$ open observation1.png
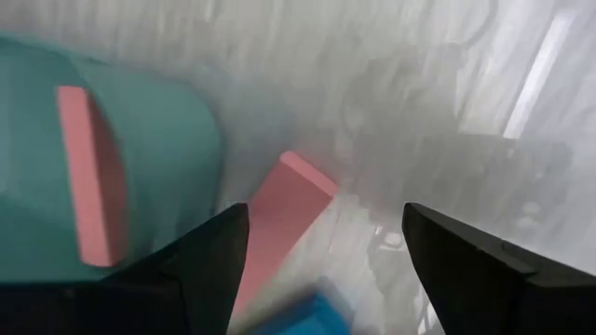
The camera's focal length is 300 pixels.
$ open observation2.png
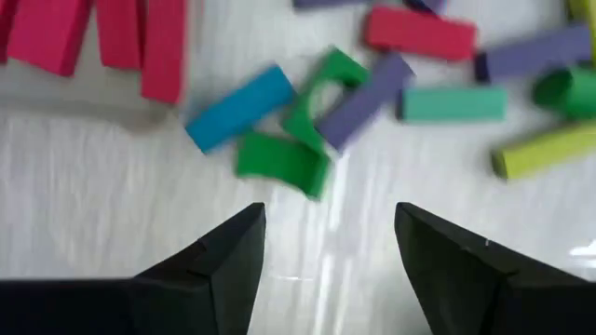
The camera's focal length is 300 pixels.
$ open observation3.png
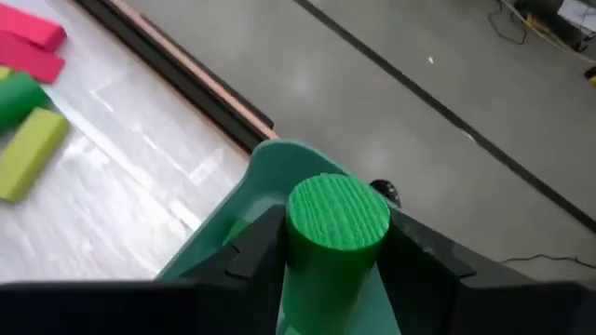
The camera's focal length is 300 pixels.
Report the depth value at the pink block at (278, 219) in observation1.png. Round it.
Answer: About 12 cm.
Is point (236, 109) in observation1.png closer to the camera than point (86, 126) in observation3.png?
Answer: Yes.
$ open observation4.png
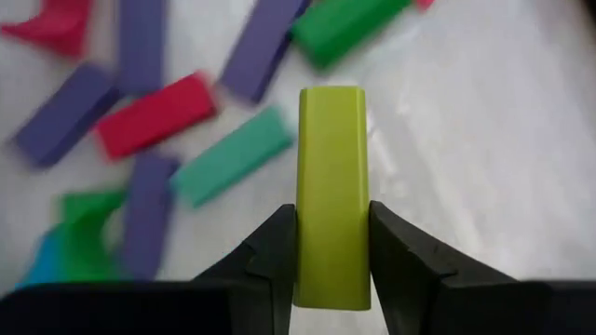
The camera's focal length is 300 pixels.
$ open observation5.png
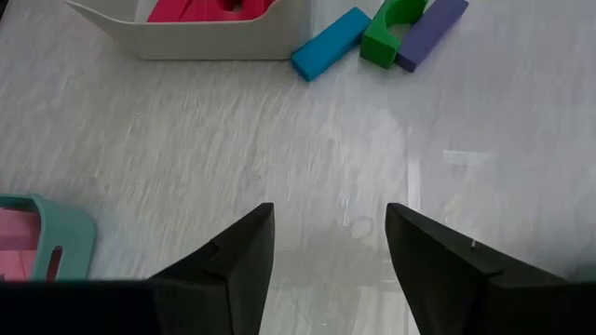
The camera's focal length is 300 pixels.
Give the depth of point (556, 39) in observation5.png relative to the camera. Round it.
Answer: About 26 cm.
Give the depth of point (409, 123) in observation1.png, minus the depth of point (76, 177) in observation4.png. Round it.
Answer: -9 cm.
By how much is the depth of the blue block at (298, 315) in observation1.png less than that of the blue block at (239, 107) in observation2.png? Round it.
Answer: 7 cm.
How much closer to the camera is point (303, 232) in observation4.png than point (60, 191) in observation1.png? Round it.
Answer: 7 cm.
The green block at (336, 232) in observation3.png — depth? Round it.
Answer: About 8 cm.
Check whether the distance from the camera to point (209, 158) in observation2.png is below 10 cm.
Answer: No.
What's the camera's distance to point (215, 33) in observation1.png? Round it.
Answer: About 12 cm.
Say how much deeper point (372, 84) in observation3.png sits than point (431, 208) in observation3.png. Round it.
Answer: About 21 cm.
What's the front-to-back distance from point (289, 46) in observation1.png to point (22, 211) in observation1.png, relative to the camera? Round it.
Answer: About 4 cm.
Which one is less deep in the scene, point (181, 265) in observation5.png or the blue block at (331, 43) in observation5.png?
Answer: Point (181, 265) in observation5.png.
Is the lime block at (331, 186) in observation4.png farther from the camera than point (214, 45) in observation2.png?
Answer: No.
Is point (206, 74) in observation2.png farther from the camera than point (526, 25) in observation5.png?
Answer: No.
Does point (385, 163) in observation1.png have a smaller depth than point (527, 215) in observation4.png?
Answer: Yes.
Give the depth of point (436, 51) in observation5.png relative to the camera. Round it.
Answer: About 27 cm.
